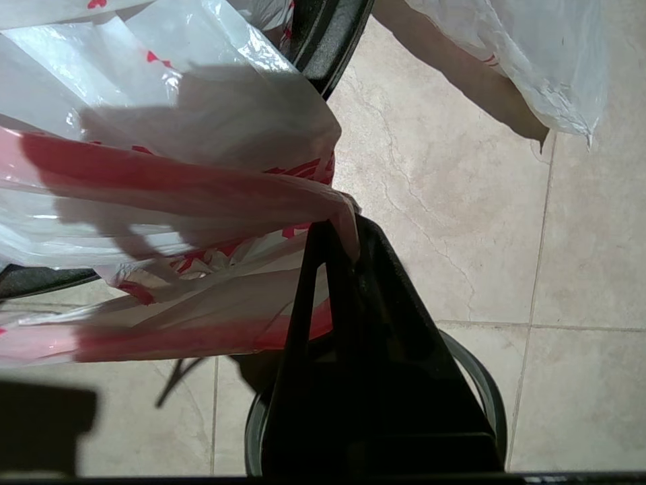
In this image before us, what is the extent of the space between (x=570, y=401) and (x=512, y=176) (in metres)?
0.243

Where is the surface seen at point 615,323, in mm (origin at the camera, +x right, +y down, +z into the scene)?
(298, 83, 447)

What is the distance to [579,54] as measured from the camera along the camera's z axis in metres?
0.299

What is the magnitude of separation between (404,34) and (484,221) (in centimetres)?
18.4

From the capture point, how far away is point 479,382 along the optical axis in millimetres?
441

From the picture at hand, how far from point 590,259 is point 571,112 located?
6.90 inches

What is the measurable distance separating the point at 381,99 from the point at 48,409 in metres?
0.409

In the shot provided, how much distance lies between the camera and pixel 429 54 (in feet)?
1.265

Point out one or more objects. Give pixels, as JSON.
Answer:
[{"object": "grey hoop", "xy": [488, 390]}]

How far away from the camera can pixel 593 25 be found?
307 mm

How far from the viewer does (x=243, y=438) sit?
0.412 m

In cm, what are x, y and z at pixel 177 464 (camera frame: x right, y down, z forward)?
(-13.9, 21.2, 40.7)

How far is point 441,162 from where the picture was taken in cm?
40.1

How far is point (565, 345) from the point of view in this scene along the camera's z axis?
17.45 inches

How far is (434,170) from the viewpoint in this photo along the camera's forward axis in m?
0.401
